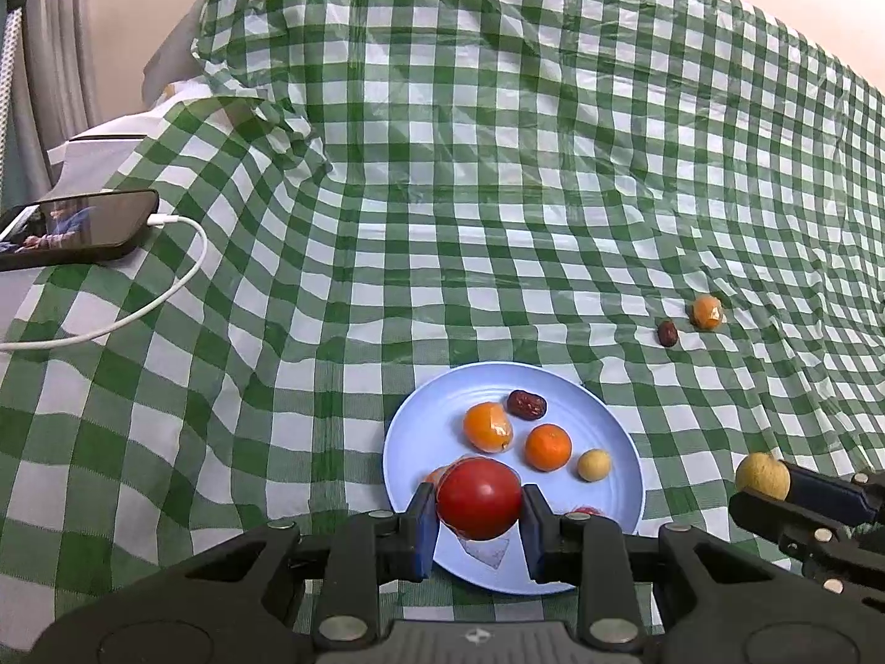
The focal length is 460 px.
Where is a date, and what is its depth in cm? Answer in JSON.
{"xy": [527, 406], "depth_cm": 38.0}
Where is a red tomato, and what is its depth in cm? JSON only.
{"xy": [479, 495], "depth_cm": 13.3}
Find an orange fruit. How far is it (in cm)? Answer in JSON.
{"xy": [548, 445], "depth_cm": 34.6}
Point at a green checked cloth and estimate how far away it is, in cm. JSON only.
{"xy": [427, 172], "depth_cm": 57.5}
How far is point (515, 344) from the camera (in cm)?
44.4
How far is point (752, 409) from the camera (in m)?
0.444
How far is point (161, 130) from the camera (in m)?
0.308
